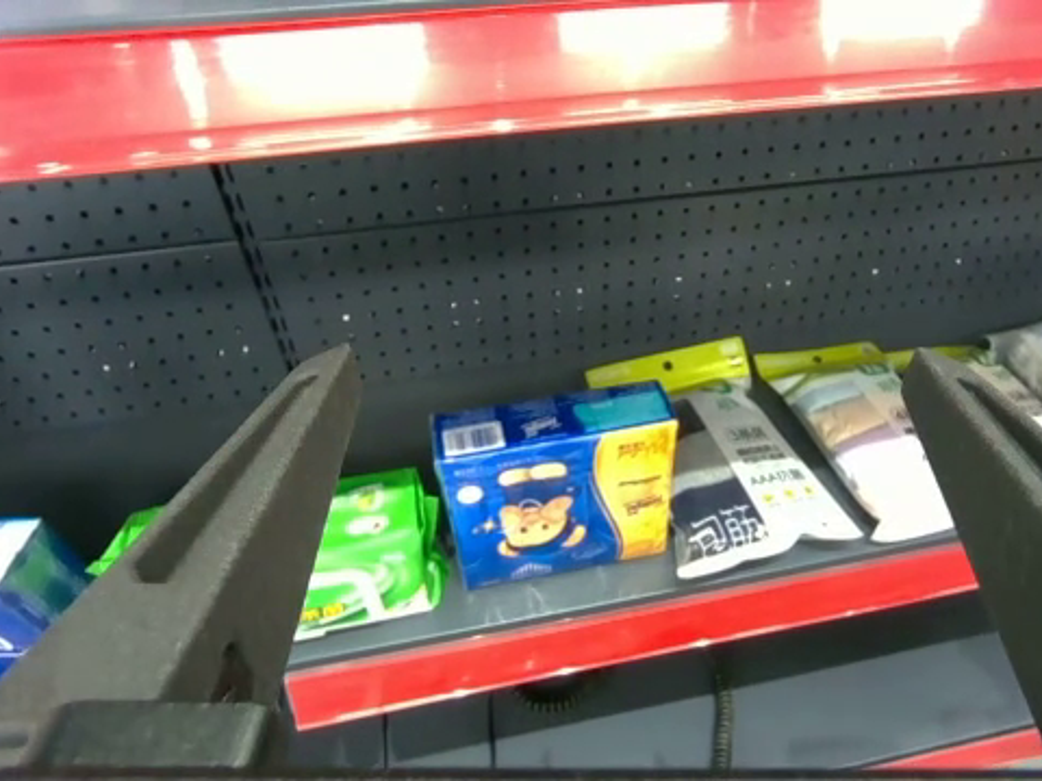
- Measure the blue box to the green wipes pack, straight line. Reply in plain English.
- The vector from the blue box to the green wipes pack has a length of 14.2 centimeters.
- the blue box broader than 30 centimeters
- no
